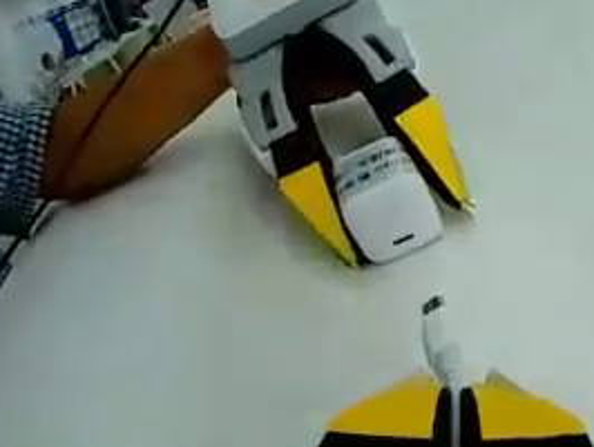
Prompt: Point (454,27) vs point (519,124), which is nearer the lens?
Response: point (519,124)

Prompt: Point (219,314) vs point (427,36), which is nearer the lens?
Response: point (219,314)

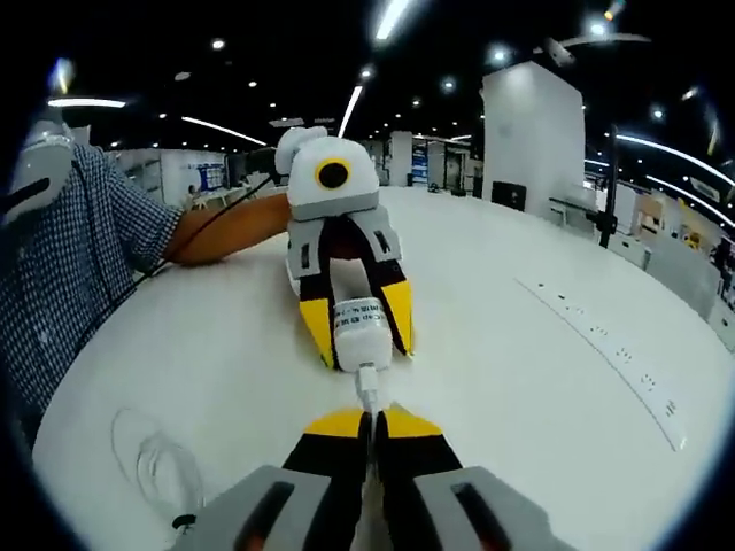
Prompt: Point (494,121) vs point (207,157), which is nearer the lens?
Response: point (494,121)

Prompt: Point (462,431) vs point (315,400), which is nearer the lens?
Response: point (462,431)

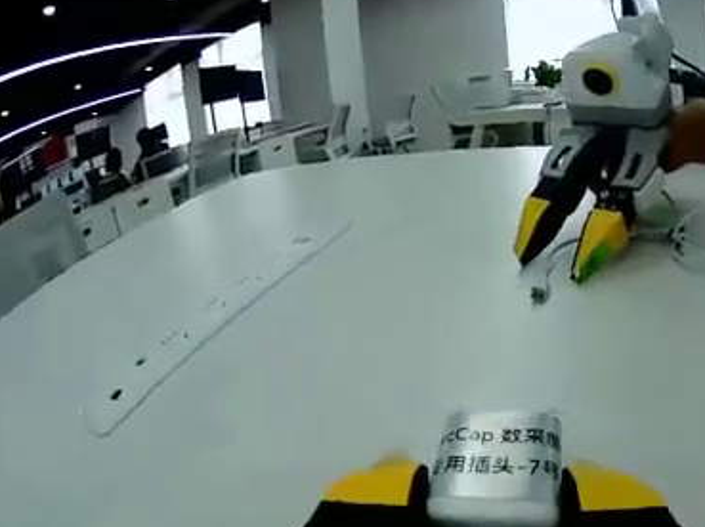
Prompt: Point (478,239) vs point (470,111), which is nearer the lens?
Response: point (478,239)

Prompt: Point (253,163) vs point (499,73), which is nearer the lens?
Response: point (499,73)

